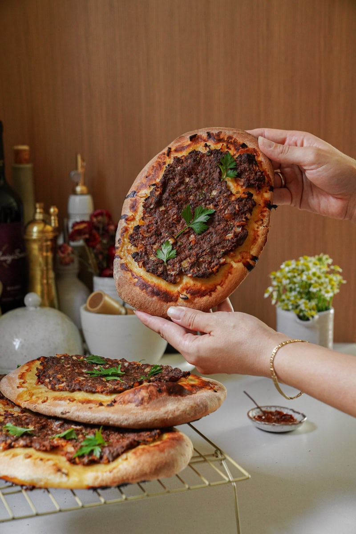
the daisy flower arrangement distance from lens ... 4.4 ft.
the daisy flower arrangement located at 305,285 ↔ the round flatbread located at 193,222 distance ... 1.1 ft.
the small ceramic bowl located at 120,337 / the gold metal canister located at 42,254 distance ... 0.7 ft.
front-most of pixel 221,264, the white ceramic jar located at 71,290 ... Pixel 221,264.
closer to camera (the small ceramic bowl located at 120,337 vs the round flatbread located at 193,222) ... The round flatbread.
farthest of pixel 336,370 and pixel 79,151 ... Pixel 79,151.
